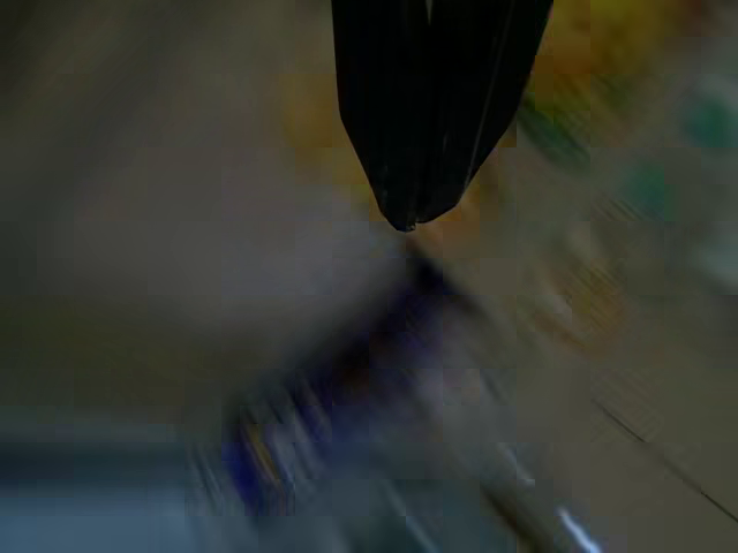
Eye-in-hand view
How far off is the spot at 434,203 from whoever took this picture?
Around 9.1 centimetres.
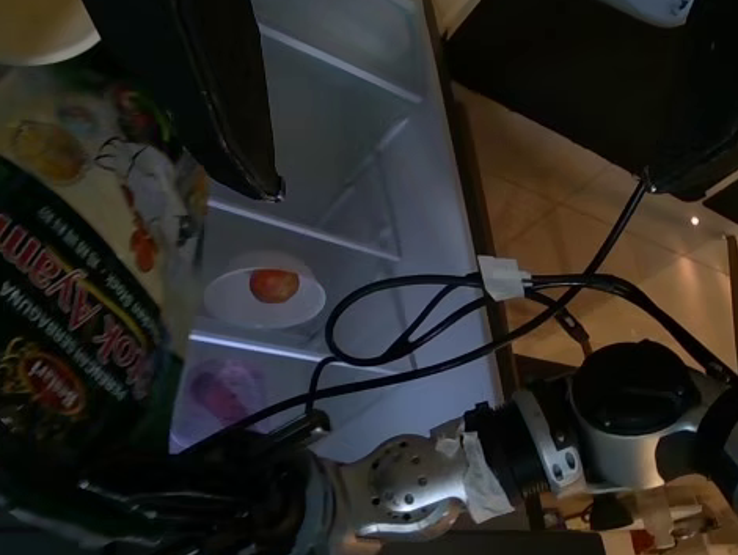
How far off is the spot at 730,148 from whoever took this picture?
Around 8.3 centimetres.
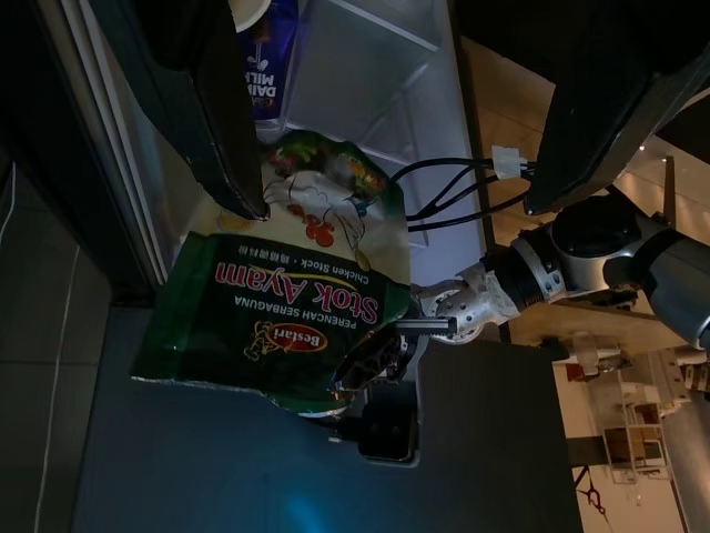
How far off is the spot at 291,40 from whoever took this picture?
Around 40.2 centimetres.
